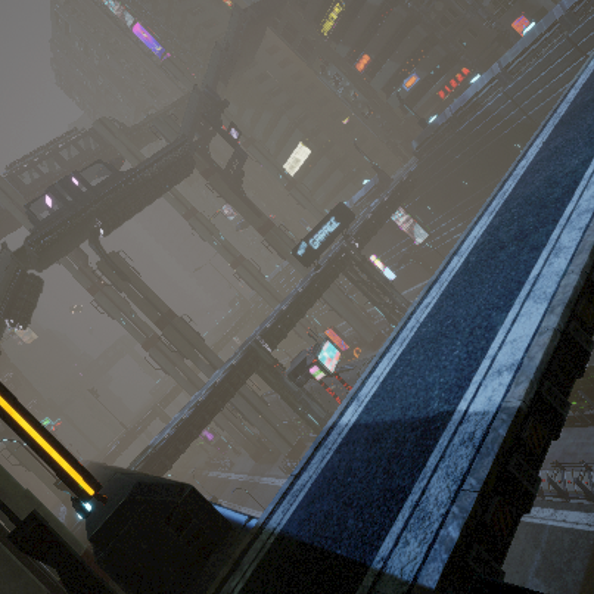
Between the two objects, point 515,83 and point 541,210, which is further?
point 515,83

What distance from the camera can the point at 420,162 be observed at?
49.1 metres

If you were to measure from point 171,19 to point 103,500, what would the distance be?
272ft

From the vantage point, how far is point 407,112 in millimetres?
57312

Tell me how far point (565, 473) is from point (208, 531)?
17.1 m

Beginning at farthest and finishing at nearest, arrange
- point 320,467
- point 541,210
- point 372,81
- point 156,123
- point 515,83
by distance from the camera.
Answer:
point 372,81, point 156,123, point 515,83, point 541,210, point 320,467

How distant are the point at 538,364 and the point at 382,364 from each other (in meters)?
4.48

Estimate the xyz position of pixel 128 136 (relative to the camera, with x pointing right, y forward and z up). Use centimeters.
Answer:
(-2335, 6278, 2235)

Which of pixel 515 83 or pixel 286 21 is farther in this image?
pixel 286 21

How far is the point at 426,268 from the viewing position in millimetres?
58317

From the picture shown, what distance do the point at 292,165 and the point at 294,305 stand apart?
1735 inches

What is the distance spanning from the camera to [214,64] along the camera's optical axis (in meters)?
50.3

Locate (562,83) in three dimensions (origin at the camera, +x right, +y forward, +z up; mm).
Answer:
(20567, 36523, 16697)

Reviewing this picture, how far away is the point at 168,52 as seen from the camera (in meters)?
73.5

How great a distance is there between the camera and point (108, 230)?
42.1 m

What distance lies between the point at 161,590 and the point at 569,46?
137ft

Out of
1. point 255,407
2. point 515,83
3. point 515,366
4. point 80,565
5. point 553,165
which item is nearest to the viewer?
point 515,366

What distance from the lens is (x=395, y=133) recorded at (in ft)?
208

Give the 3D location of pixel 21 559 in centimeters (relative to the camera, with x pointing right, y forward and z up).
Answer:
(-744, 1293, -702)

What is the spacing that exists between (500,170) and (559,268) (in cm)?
4175

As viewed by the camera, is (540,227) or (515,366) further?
(540,227)

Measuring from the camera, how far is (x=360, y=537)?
6.16 metres

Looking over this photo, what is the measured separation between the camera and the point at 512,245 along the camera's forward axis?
983 centimetres
